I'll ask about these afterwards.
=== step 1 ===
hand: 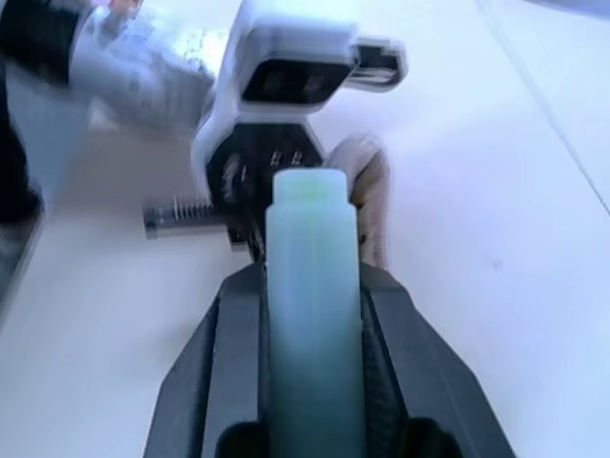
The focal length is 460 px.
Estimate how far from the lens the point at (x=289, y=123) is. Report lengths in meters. 0.216 meters
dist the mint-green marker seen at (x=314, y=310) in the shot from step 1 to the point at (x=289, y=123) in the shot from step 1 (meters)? 0.153 meters
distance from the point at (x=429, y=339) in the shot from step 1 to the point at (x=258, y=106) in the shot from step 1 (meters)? 0.160 meters
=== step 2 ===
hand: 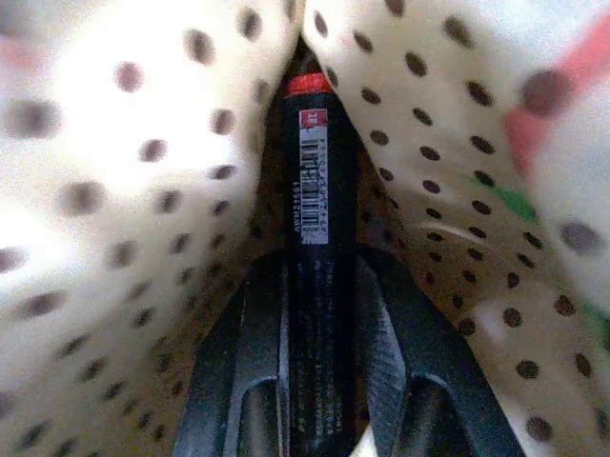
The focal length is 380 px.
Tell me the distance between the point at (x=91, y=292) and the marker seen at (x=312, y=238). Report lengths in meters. 0.043 meters
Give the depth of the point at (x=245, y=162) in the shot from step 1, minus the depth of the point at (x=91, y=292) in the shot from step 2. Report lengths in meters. 0.153 meters
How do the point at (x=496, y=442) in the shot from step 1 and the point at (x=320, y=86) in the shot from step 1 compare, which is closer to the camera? The point at (x=496, y=442) in the shot from step 1
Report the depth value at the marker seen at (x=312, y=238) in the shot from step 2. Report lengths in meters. 0.083 meters
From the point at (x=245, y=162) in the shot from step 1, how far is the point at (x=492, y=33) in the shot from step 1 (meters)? 0.481 meters
